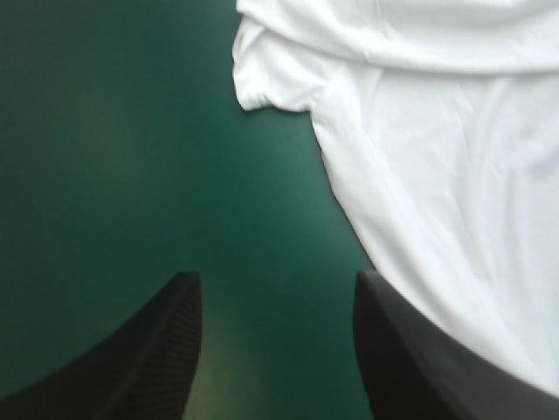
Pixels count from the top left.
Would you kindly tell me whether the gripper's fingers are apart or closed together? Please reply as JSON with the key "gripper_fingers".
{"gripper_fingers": "apart"}
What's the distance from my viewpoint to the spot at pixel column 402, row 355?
3.2 inches
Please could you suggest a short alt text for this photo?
White fabric on a dark green surface near gripper fingers
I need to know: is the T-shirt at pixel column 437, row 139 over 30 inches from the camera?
no
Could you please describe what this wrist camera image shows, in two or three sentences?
A piece of white fabric, which looks like a garment, lies on a dark green surface and runs out of view at the top and right. Two dark, blurry gripper fingers reach in from the bottom edge. Nothing appears to be held between them.
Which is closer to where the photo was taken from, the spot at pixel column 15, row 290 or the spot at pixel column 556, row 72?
the spot at pixel column 556, row 72
